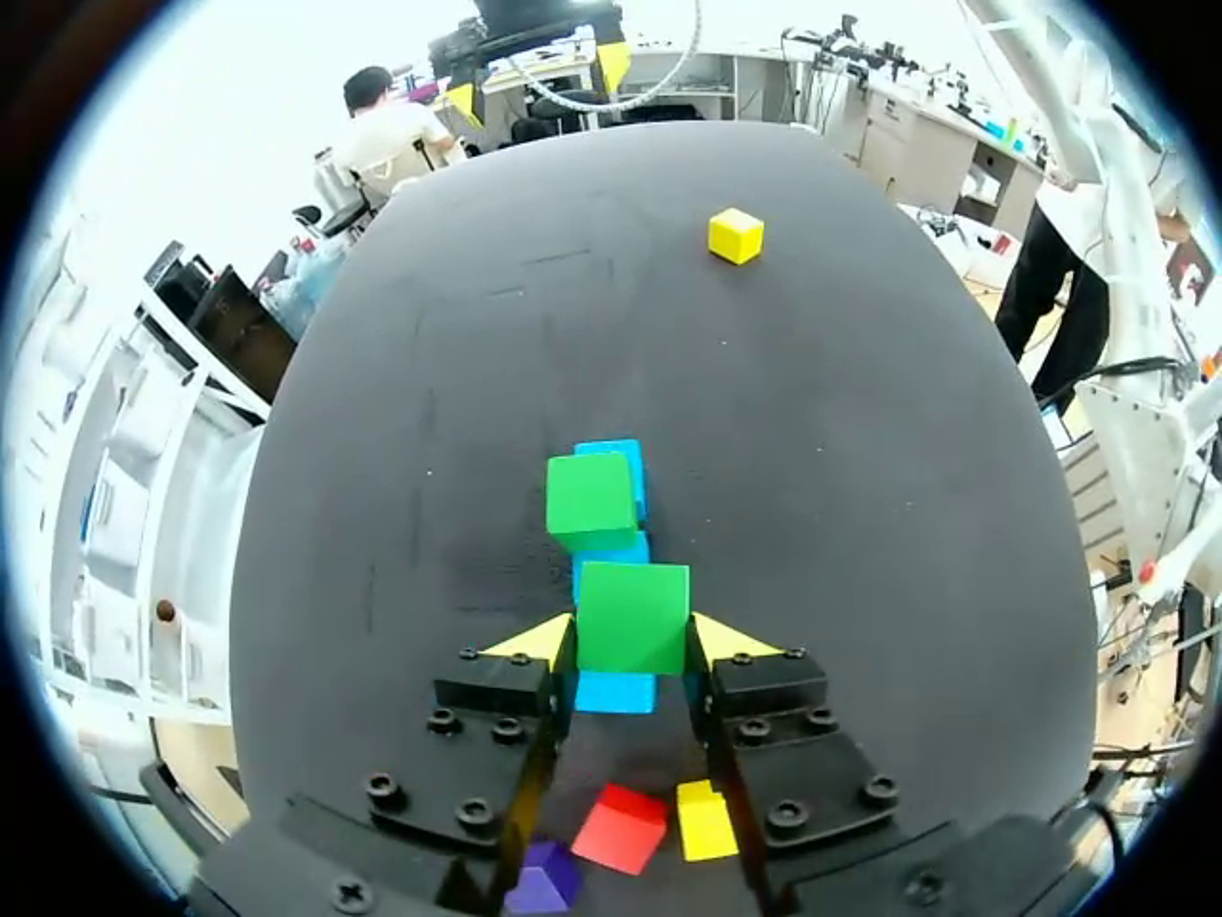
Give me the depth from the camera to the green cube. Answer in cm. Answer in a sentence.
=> I'd estimate 10.7 centimetres.
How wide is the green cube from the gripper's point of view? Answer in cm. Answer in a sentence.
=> I'd put it at 3.1 centimetres.
